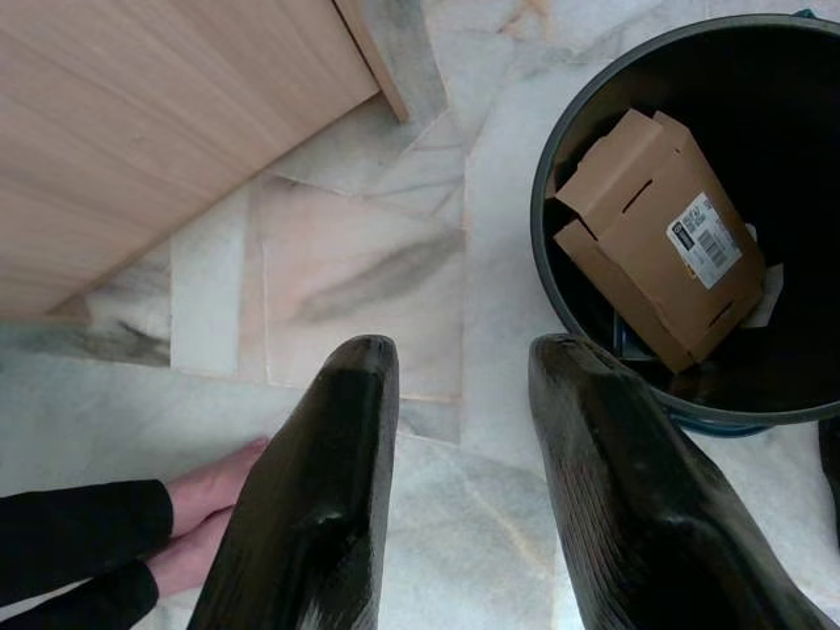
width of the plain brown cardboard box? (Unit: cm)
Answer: That'd be about 15.4 centimetres.
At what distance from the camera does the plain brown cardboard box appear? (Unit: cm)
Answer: Approximately 50.6 centimetres.
